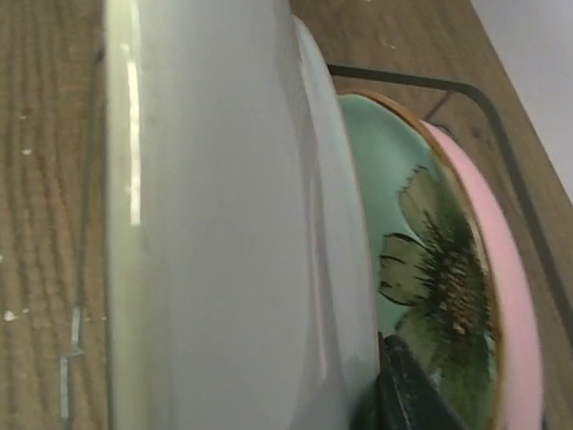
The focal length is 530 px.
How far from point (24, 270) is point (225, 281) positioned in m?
0.27

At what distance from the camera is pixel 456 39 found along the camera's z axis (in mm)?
558

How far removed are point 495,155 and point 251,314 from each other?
0.49 metres

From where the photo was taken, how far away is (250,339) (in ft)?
0.22

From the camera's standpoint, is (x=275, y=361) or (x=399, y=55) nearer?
(x=275, y=361)

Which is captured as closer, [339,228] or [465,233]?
[339,228]

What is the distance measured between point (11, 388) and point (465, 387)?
0.731 feet

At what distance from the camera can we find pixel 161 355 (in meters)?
0.06

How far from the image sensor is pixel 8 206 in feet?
1.02

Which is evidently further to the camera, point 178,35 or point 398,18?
point 398,18

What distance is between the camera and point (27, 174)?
12.67 inches

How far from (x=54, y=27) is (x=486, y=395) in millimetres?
357

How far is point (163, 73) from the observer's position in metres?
0.06

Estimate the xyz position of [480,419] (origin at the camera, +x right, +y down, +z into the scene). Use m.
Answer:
(0.060, 0.063, 0.163)

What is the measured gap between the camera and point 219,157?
2.63 inches

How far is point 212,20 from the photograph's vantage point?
7.1 cm

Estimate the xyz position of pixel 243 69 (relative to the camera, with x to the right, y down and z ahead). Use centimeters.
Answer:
(-0.6, -2.1, 7.5)

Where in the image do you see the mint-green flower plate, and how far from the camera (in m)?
(430, 260), 0.199 m
